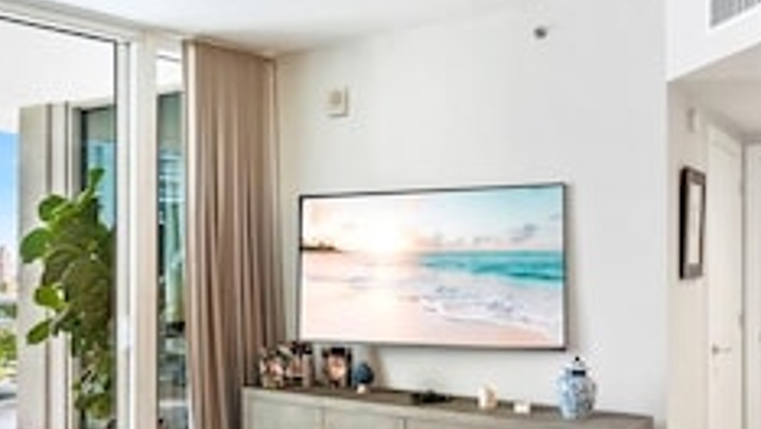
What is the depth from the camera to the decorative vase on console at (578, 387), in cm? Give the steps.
Edge pixels: (576, 354), (576, 419)
Real size across the line of sight ≈ 28.0 cm
Size in pixels = 419 - 354 = 65 px
Focal length ≈ 890 px
Depth = focal length * real size / size in pixels = 890 * 28.0 / 65 = 383.4 cm
